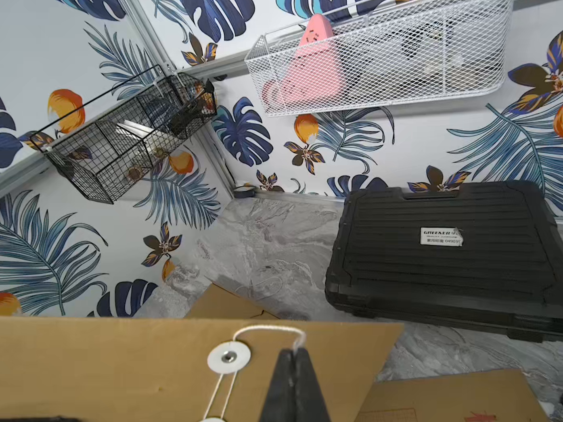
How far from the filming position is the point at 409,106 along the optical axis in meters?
0.541

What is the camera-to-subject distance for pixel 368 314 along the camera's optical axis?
0.496 metres

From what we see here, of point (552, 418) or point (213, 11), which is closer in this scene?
point (552, 418)

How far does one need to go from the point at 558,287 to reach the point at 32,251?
0.949 metres

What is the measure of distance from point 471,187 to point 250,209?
615mm

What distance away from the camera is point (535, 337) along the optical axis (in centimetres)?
37.7

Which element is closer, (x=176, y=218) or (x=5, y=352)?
(x=5, y=352)

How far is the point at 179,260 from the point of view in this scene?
2.952 ft

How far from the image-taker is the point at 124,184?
0.608 m

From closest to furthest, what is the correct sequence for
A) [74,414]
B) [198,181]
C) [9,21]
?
[74,414] < [9,21] < [198,181]

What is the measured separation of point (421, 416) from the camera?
1.234ft

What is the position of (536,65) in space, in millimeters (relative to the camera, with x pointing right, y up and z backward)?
(398, 211, -399)

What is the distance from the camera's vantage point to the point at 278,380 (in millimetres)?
77

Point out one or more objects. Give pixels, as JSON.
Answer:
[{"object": "thin white closure string", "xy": [268, 330]}]

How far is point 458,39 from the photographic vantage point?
0.327 m

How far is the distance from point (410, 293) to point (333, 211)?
0.353m

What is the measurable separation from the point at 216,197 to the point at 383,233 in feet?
2.098

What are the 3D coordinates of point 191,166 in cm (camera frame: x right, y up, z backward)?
(-29.2, 13.8, -90.8)
